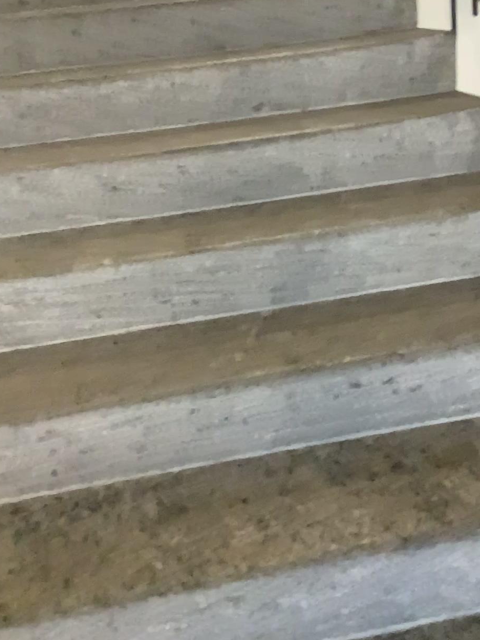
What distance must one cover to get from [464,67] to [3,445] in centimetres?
158

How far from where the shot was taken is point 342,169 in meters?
1.91

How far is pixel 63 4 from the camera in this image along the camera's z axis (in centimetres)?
243

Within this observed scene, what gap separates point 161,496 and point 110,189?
0.77 m

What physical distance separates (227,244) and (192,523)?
1.94ft

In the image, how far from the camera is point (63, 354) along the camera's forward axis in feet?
5.18

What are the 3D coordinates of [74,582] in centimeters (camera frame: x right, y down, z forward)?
(-23, 37, 121)

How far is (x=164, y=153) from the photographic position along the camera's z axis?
189 centimetres

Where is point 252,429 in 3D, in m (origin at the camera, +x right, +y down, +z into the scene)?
(0.02, 0.19, 1.45)

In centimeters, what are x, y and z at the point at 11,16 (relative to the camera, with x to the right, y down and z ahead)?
(-66, -88, 240)

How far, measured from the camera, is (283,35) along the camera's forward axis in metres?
2.36

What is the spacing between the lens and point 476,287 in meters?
1.67

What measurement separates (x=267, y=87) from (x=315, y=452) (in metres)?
1.08

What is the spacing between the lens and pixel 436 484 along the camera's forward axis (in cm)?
132

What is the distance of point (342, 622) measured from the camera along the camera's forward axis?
4.07ft

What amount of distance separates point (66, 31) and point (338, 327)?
131cm

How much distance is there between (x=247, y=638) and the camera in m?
1.23

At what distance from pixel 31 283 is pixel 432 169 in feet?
3.18
